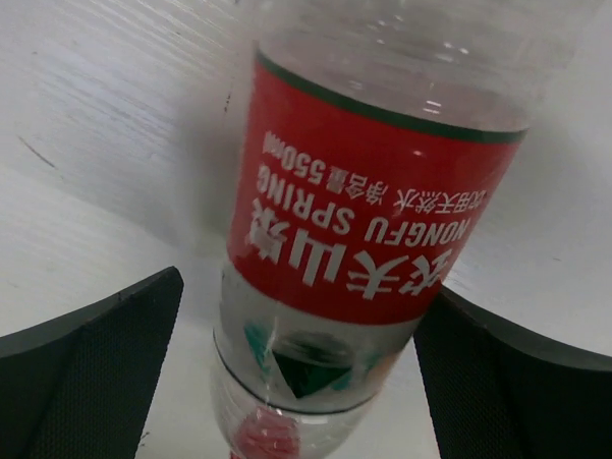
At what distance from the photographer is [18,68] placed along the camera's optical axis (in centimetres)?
11.8

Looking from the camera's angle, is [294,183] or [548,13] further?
[548,13]

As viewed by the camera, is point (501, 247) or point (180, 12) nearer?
point (180, 12)

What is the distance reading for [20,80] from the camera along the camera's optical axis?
120 millimetres

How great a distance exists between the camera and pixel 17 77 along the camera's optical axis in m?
0.120

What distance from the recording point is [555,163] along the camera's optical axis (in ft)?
0.456

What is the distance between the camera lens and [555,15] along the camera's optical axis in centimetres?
11.2

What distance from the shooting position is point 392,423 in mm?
234

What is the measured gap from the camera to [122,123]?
129mm

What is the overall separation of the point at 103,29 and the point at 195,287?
10.0 cm

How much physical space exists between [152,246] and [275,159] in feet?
0.305

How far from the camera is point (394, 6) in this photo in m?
0.111

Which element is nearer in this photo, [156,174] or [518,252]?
[156,174]

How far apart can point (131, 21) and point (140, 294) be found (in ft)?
0.253

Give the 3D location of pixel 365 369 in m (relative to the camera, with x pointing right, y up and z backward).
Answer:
(0.016, -0.039, -0.110)

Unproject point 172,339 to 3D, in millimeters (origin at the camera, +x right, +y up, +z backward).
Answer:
(-63, -52, -188)

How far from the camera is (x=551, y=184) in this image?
5.66 inches

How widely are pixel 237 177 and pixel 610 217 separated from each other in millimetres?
142

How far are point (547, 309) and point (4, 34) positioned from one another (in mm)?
227

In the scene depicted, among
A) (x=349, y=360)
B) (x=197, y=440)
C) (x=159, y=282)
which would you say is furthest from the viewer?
(x=197, y=440)

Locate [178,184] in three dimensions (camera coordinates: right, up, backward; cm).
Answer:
(-4.5, 1.6, -14.2)

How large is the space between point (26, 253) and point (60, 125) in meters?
0.061

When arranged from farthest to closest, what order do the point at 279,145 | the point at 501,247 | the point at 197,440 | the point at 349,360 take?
the point at 197,440
the point at 501,247
the point at 349,360
the point at 279,145
